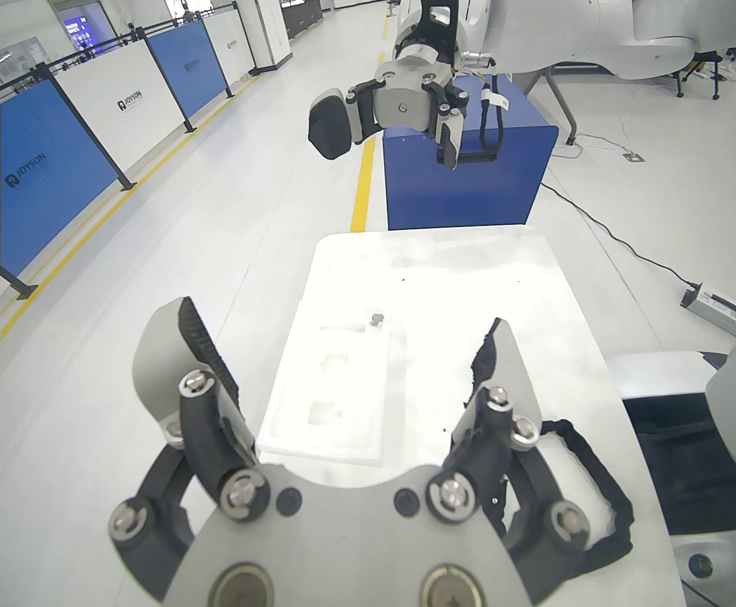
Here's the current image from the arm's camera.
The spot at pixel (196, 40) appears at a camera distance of 3.49 m.
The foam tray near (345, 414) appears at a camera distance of 0.46 m.
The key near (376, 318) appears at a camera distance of 0.56 m.
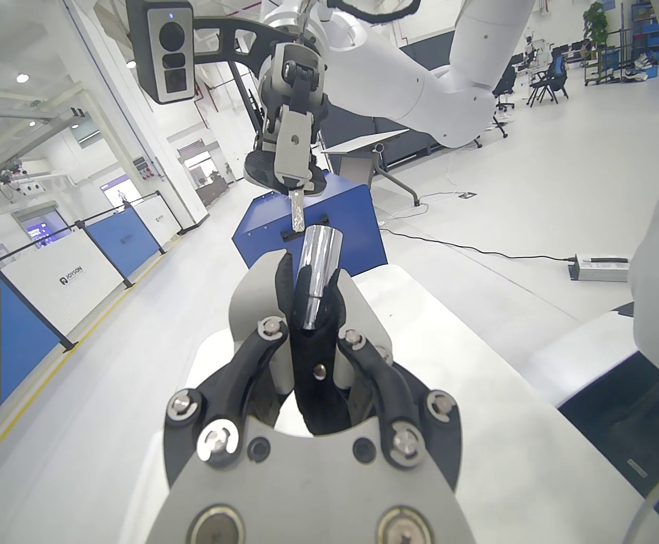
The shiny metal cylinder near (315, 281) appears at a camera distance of 0.11 m.
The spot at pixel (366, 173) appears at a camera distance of 2.26 m.
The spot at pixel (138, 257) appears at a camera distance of 4.28 m.
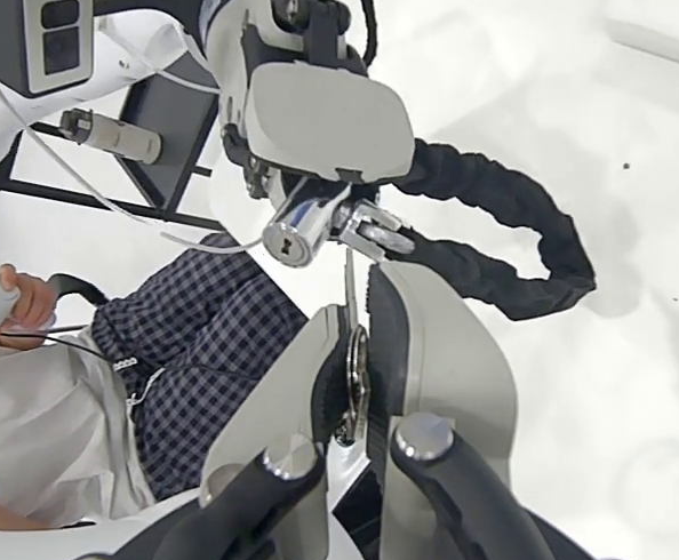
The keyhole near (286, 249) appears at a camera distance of 0.18 m.
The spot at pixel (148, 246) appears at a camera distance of 1.95 m.
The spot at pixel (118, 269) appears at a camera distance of 2.08 m.
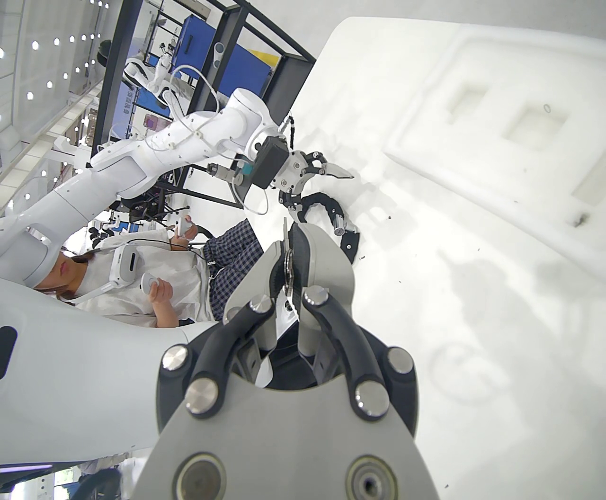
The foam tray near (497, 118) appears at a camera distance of 0.26 m.
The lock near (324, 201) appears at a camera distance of 0.47 m.
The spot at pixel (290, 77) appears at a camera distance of 1.06 m.
